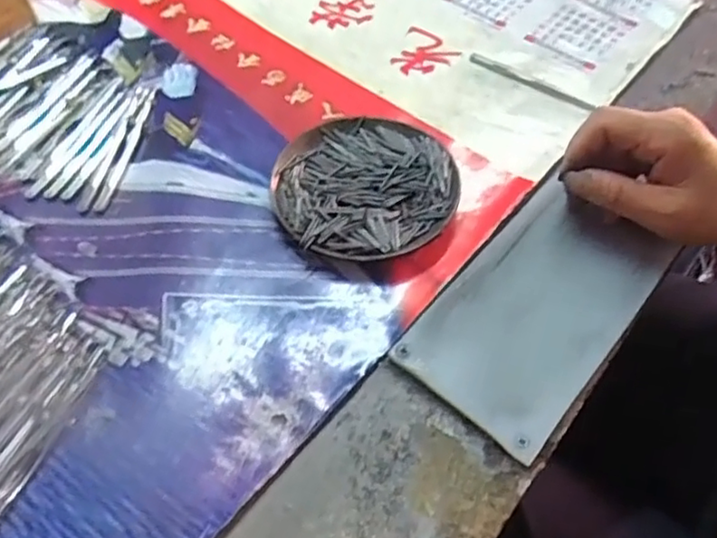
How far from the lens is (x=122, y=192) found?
42.9cm

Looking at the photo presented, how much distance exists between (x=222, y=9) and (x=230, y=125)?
138 millimetres

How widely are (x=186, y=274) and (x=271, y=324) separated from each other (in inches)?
2.45

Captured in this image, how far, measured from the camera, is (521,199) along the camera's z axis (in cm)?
41.5

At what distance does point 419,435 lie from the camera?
1.100 feet

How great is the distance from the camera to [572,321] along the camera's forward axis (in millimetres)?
357

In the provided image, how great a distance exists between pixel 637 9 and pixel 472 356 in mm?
364

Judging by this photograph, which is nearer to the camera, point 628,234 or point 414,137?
point 628,234

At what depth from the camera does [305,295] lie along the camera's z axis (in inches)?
15.03

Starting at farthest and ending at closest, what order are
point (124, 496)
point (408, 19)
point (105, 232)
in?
point (408, 19) > point (105, 232) > point (124, 496)

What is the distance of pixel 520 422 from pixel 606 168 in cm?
15.6

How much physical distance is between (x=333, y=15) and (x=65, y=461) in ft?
1.28

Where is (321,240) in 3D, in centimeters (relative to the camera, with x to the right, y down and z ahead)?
(-2.1, -1.7, 38.2)

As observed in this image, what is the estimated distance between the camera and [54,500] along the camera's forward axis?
32.1 cm

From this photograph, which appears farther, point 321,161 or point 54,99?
point 54,99

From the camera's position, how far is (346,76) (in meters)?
0.49

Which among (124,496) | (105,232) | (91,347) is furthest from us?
(105,232)

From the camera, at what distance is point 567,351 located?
34.7 centimetres

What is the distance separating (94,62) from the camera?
0.49 metres

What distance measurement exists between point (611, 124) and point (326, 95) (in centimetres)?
21.4

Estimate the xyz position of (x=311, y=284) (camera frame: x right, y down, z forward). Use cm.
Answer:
(-2.8, 1.0, 38.7)

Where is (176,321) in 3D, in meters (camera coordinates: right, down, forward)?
(-0.103, 0.030, 0.371)

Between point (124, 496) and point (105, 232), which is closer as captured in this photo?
point (124, 496)
